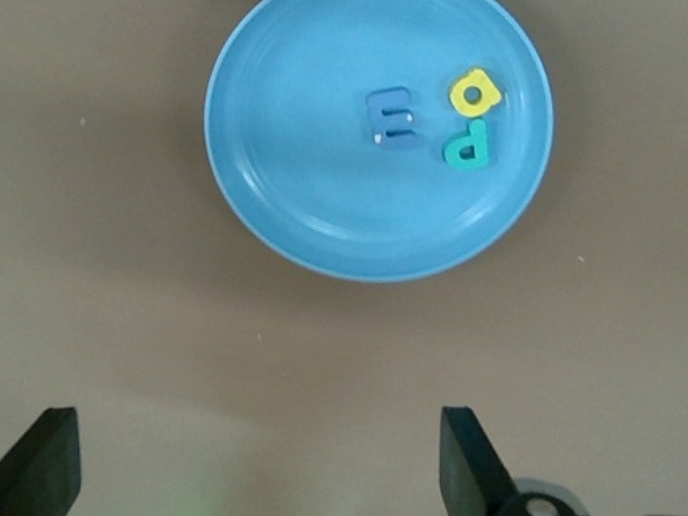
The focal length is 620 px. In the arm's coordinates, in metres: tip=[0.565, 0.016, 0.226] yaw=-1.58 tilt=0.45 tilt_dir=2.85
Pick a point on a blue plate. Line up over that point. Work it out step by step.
Blue plate: at (347, 154)
Going straight down, the gripper lands at: (333, 101)
Offset right in the image ≈ 0.009 m
Offset up in the image ≈ -0.034 m
Image right, in the arm's axes = (cos(yaw), sin(yaw)) = (cos(-1.58), sin(-1.58)) = (-0.009, -1.000)
Image up, in the arm's axes = (-sin(yaw), cos(yaw)) = (1.000, -0.009)
Move = offset right × image right + offset up × image up = 0.009 × (-0.009, -1.000) + (-0.034) × (1.000, -0.009) = (-0.034, -0.009) m
Goal = tip + move = (0.565, 0.016) + (-0.034, -0.009) = (0.531, 0.007) m
Length of the move = √((-0.034)² + (-0.009)²) = 0.035 m
Already lined up (within 0.02 m)? 0.035 ≥ 0.02, so no
